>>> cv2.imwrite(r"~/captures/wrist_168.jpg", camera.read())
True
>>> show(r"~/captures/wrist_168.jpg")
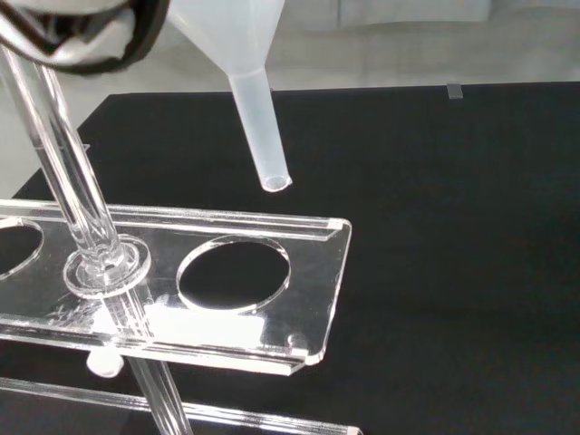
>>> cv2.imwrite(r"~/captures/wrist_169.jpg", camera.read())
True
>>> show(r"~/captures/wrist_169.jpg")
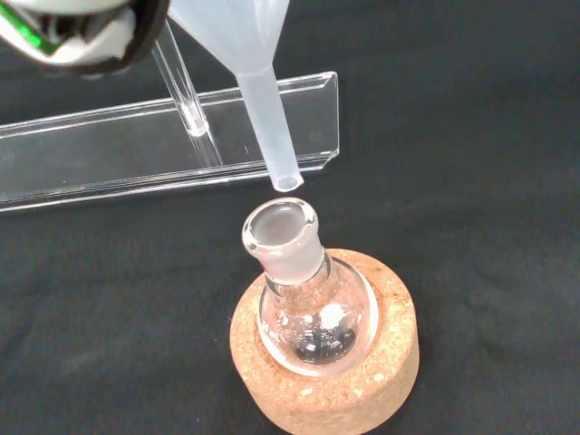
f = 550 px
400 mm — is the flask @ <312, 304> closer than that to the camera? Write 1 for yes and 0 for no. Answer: 1
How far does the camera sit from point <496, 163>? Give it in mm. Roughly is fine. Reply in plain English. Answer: Approximately 317 mm.
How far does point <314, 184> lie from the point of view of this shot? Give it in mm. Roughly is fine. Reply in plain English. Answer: Looks like 338 mm.
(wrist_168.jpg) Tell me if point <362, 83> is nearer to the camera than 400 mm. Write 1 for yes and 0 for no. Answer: 0
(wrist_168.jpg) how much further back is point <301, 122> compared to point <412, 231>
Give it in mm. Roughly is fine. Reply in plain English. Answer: It's 187 mm farther away.
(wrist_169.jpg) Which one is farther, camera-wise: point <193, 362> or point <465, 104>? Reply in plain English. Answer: I think point <465, 104>.
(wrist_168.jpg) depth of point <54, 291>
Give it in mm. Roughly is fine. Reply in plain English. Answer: 224 mm, roughly.
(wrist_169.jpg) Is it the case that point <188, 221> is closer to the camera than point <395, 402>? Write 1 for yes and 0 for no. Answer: 0
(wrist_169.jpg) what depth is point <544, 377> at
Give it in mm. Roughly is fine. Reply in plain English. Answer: 227 mm, roughly.
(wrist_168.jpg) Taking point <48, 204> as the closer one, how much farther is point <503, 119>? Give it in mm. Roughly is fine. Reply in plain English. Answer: Roughly 390 mm farther from the camera.
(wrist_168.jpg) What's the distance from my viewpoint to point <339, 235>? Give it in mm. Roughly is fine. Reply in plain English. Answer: About 235 mm from the camera.
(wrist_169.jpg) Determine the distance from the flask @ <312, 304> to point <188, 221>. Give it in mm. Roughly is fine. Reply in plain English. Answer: approx 152 mm
